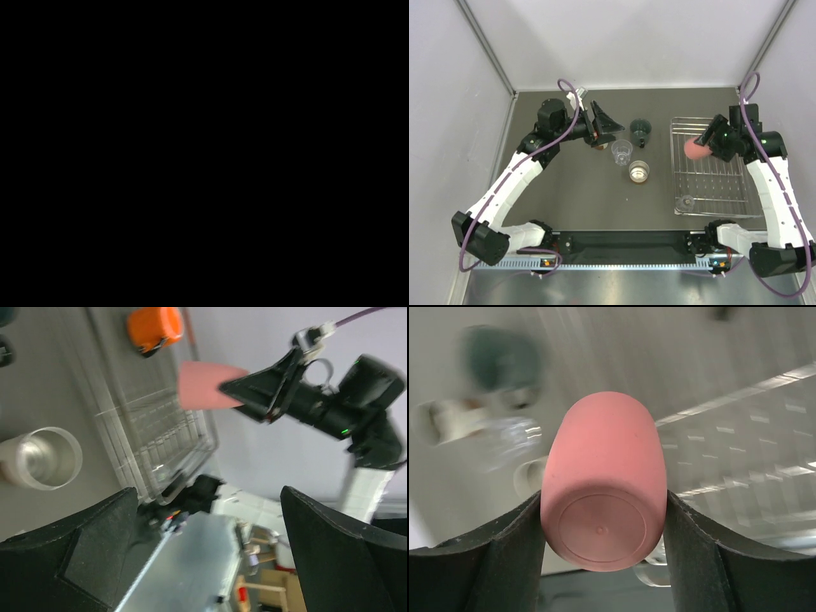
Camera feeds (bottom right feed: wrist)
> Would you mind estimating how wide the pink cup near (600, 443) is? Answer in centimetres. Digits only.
5.8
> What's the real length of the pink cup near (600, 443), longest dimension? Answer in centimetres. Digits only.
10.5
